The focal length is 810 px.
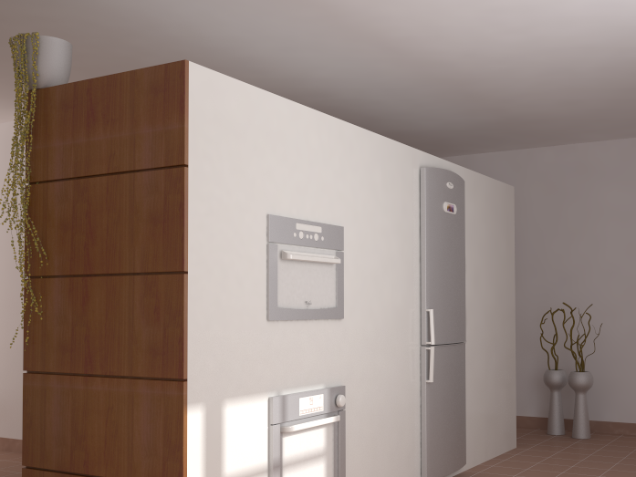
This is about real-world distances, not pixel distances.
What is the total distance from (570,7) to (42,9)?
253cm

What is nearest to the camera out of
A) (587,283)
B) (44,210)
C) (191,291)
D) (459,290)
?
(191,291)

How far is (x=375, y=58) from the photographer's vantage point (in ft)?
15.4

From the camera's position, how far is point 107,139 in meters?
3.31

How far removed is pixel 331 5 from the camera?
390 centimetres

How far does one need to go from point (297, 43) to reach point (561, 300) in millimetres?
3709

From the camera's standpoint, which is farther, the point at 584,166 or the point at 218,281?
the point at 584,166

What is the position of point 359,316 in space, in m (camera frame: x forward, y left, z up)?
(4.11, -0.21, -0.40)

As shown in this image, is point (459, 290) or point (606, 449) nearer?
point (459, 290)

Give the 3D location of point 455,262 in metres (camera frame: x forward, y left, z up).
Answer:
(5.01, -0.86, -0.15)

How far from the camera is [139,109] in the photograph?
3.23 meters

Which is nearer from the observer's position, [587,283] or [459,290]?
[459,290]

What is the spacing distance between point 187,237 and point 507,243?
3.51 m

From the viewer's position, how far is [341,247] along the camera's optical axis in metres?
3.97

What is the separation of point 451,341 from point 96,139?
99.2 inches

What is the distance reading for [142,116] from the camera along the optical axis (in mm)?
3212

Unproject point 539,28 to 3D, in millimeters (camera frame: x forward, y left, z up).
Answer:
(4152, -1139, 1077)

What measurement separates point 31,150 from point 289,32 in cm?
149

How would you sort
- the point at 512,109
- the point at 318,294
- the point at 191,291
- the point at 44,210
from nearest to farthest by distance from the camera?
1. the point at 191,291
2. the point at 44,210
3. the point at 318,294
4. the point at 512,109

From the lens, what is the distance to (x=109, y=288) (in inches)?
128

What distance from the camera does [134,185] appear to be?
10.5 ft

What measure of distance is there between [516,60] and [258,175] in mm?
2012

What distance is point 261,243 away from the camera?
3.45 metres
